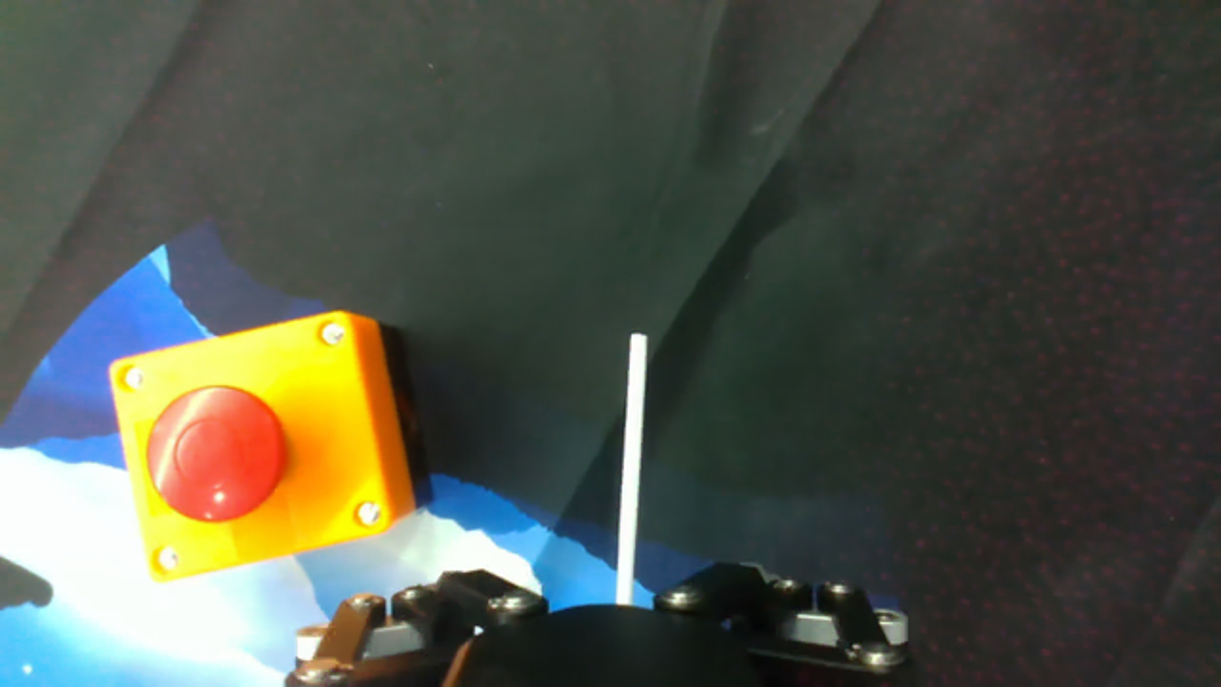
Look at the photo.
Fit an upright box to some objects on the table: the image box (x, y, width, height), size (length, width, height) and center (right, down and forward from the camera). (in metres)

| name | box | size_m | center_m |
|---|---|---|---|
| yellow emergency stop button | [111, 313, 303, 267] | [0.081, 0.070, 0.085] | [-0.111, 0.033, 0.291] |

